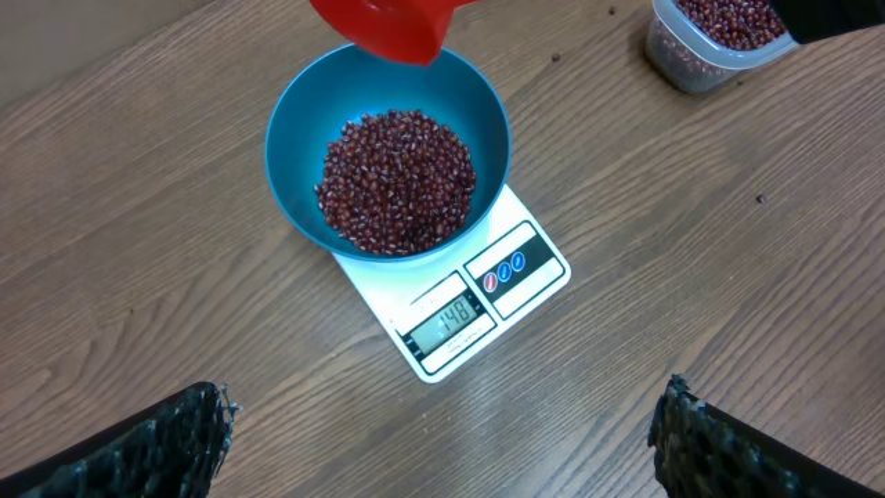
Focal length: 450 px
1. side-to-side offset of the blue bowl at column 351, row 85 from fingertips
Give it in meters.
From here, 0.07 meters left.
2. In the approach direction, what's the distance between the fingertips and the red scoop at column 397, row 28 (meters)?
That'd be 0.15 meters.
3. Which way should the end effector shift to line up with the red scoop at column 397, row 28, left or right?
I'm going with left.
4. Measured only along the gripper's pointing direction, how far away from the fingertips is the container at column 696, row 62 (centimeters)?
34 centimeters ahead.
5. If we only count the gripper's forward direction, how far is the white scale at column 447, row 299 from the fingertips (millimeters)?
About 234 millimeters, forward only.
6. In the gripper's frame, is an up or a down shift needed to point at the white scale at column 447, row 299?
Move down.
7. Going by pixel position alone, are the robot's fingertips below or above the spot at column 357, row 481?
In the picture, the robot's fingertips are above the spot at column 357, row 481.
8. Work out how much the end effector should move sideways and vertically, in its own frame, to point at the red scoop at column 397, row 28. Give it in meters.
It's 0.02 meters left and 0.07 meters up.
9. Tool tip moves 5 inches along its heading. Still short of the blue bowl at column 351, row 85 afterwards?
Yes.
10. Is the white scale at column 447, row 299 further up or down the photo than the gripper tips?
In the photo, the white scale at column 447, row 299 appears further up.
